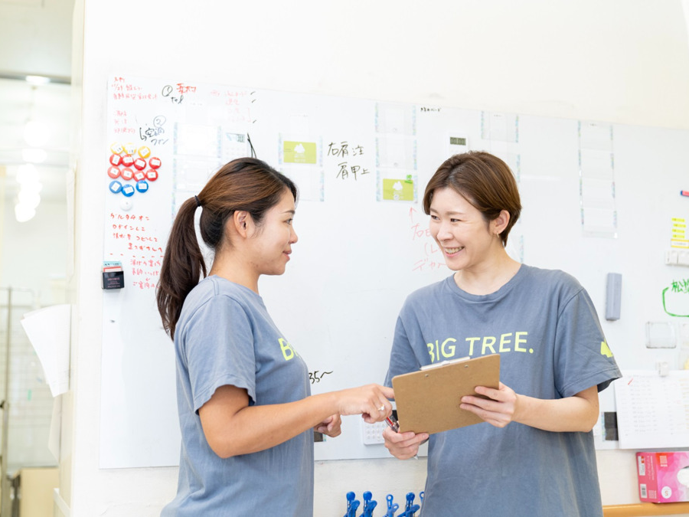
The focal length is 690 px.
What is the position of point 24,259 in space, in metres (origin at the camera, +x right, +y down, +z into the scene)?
(-2.65, 0.01, 5.73)

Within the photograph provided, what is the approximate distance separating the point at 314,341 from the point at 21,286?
14.6ft

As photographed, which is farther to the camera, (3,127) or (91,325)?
(3,127)

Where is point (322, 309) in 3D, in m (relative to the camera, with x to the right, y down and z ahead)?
(-0.07, 0.15, 2.07)

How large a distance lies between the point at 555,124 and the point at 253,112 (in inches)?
40.8

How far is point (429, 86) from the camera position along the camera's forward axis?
225 centimetres

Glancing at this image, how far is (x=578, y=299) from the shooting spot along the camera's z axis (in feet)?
4.90

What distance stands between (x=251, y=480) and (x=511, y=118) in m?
1.55

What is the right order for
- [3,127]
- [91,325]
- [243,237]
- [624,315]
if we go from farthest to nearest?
[3,127], [624,315], [91,325], [243,237]

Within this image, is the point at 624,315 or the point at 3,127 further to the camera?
the point at 3,127

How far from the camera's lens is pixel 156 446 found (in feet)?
6.14

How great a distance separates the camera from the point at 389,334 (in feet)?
6.96

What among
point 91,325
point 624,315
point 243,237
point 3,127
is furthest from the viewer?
point 3,127

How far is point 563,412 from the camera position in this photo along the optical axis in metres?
1.40

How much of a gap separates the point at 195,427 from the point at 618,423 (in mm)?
1540

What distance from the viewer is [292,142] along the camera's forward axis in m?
2.08

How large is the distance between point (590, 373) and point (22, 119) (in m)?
4.56

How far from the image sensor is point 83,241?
1.89 metres

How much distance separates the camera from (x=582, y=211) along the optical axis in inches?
91.9

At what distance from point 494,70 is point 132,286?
1.37 meters

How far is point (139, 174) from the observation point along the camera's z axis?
1.93 m

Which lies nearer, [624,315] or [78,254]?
[78,254]

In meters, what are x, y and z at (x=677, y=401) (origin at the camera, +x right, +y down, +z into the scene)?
(1.12, 0.48, 2.31)
